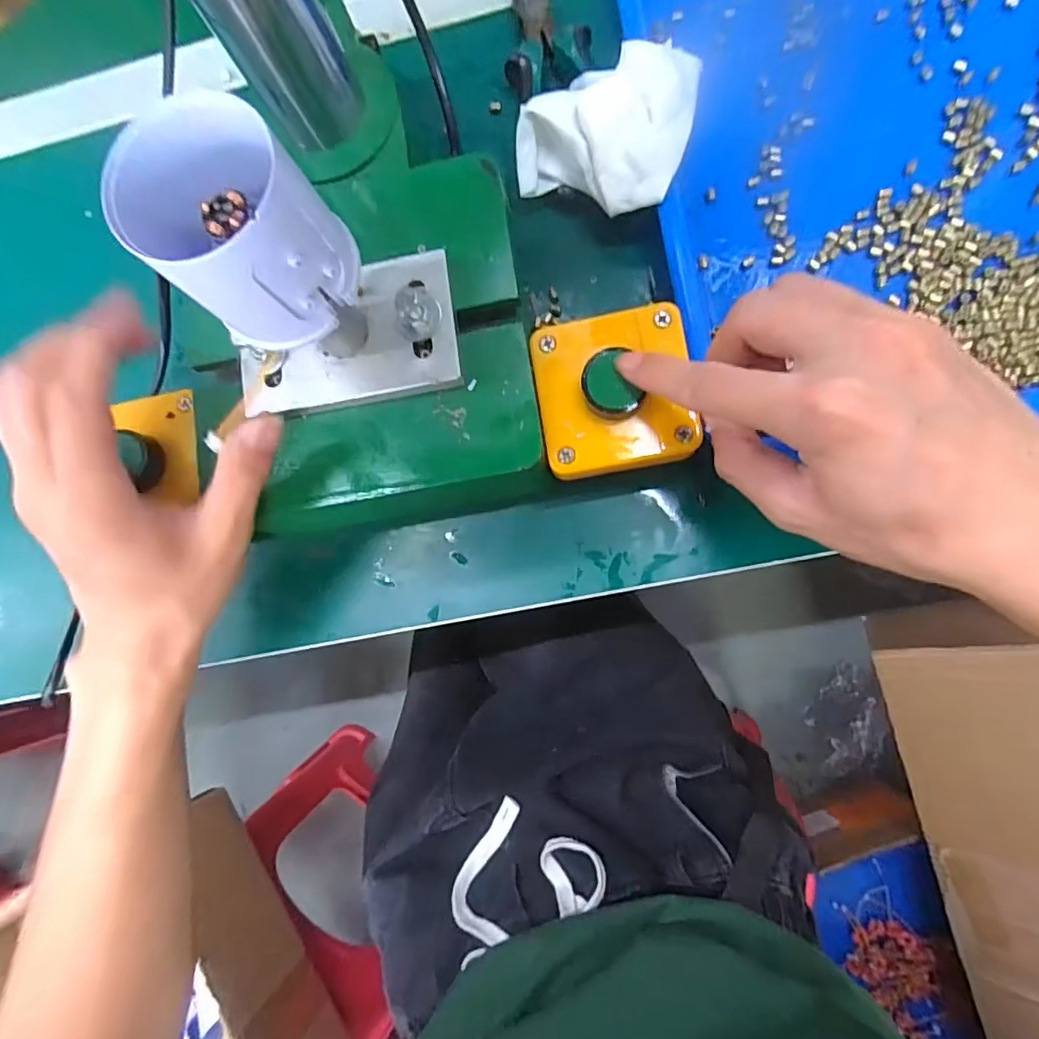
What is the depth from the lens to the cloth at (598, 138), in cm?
27.9
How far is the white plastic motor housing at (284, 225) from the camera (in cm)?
17.0
